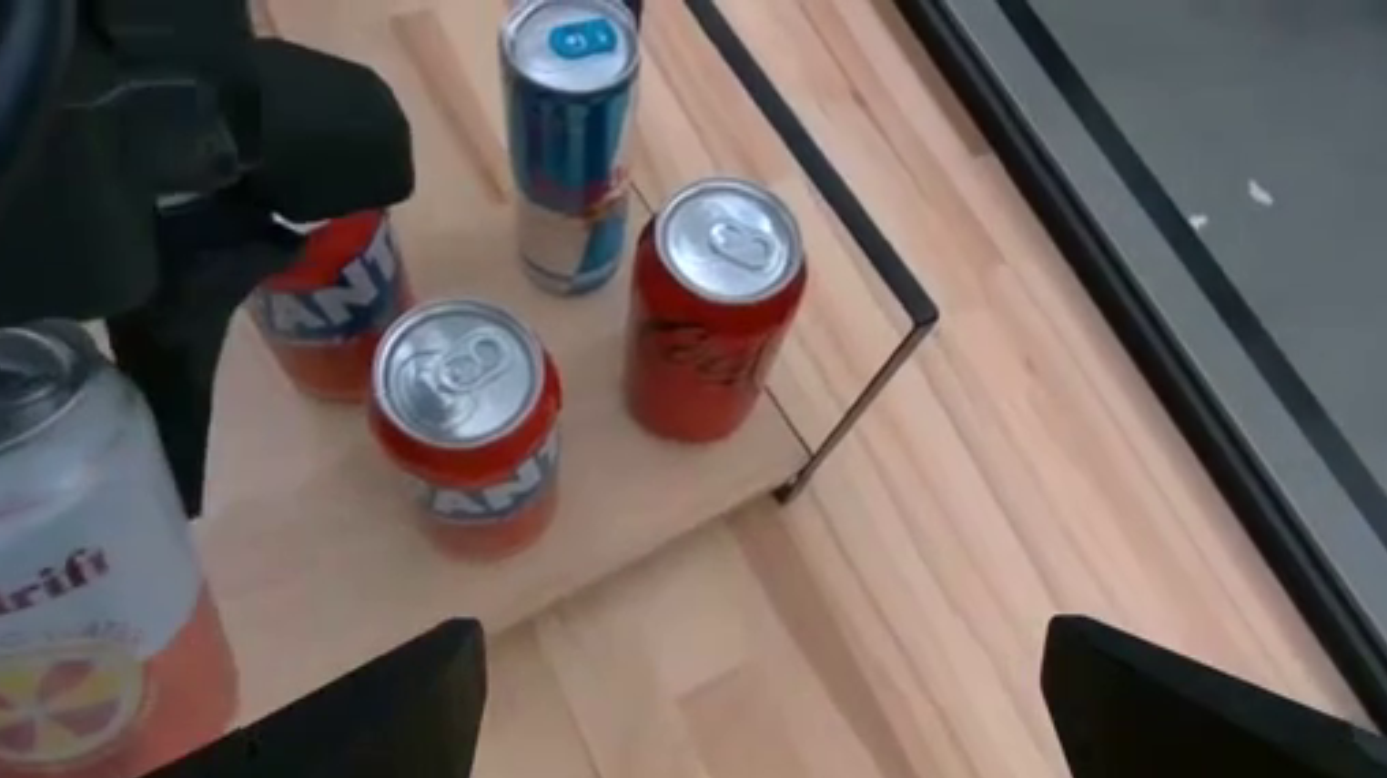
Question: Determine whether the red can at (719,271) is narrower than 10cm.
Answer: yes

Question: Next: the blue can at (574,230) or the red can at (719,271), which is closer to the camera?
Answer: red can

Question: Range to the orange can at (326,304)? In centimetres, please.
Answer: 33.0

